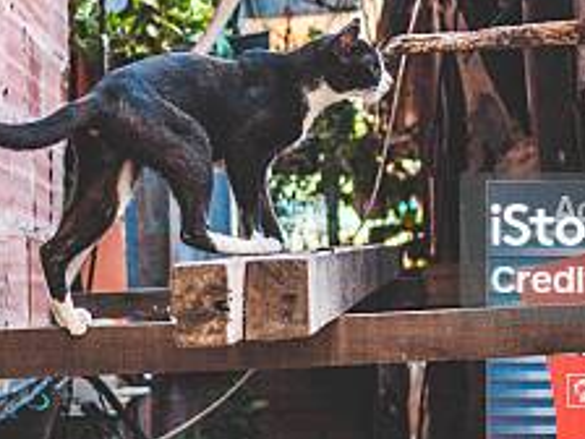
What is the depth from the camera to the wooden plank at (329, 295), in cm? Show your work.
Opposite edges: (243, 288), (401, 271)
Actual span across the line of sight: about 33.8 cm
Span in pixels = sqrt((401 - 243)^2 + (288 - 271)^2) = 159 px
Focal length: about 1930 px
Distance from the camera = focal length * actual span / span in pixels = 1930 * 33.8 / 159 = 410.3 cm
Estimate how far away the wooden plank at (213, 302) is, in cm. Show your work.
Opposite edges: (207, 260), (207, 348)
Actual span across the line of sight: about 18.2 cm
Span in pixels = 348 - 260 = 88 px
Distance from the camera = focal length * actual span / span in pixels = 1930 * 18.2 / 88 = 399.2 cm
